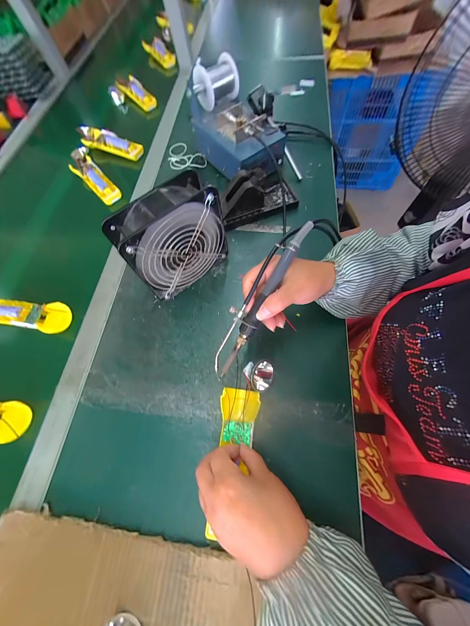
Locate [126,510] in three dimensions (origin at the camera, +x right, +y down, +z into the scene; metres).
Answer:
(-0.135, 0.246, 0.280)

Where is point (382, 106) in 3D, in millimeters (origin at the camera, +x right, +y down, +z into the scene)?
(700, -981, 1068)

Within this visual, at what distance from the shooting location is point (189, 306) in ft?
1.26

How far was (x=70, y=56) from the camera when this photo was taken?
34.04 inches

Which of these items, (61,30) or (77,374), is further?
(61,30)

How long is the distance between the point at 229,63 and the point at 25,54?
0.71m

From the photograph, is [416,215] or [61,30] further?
[61,30]

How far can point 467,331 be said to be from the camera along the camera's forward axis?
0.19m

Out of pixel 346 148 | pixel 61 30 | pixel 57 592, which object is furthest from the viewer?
pixel 346 148

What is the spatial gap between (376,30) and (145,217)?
1353 mm

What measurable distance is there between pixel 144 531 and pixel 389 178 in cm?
185.2

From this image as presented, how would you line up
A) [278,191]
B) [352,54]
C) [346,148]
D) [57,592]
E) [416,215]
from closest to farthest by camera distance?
[57,592] < [278,191] < [416,215] < [352,54] < [346,148]

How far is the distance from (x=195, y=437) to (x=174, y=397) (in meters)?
0.06

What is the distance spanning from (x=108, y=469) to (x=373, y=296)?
0.43 metres

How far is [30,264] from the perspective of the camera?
1.01 m

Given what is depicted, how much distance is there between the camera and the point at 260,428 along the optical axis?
0.30m

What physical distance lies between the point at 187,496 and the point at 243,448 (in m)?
0.10

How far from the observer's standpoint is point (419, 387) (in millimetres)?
215

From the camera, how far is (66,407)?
13.00 inches

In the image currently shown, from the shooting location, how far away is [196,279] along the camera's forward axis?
39.5 centimetres

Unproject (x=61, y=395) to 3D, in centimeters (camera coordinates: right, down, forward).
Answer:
(-26.1, 12.4, 33.8)

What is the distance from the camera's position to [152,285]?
1.105ft

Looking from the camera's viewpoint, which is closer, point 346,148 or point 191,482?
point 191,482
